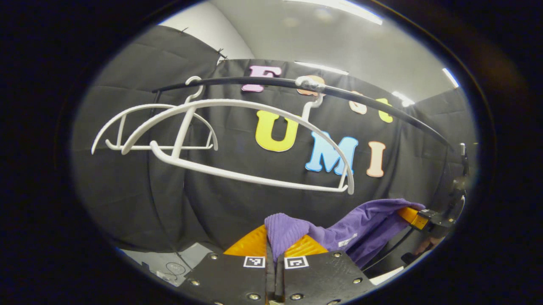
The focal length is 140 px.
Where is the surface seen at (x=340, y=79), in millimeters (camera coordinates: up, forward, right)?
(743, 901, 610)

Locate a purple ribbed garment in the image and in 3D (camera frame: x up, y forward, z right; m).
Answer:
[340,231], at (-0.154, 0.178, 0.121)

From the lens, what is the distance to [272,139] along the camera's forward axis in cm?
97.5

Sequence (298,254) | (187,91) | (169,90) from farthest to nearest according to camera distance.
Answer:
(187,91)
(169,90)
(298,254)

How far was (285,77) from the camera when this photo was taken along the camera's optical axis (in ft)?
3.249

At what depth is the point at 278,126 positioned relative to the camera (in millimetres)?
976

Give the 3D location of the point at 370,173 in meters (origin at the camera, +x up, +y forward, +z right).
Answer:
(-0.170, 0.842, 0.780)

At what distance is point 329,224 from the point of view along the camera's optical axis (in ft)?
2.842

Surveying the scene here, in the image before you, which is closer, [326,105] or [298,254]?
[298,254]

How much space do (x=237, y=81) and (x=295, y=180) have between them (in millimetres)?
850

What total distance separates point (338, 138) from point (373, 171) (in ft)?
1.411

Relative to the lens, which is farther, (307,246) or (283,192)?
(283,192)

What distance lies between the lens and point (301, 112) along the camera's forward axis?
0.959 m

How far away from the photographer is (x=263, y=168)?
38.11 inches

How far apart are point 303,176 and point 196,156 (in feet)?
2.801

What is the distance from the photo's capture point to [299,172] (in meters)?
0.942

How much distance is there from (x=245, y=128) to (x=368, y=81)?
1295 mm

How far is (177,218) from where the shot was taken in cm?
84.8

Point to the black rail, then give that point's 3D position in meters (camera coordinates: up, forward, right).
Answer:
(373, 103), at (0.103, 0.174, 0.183)
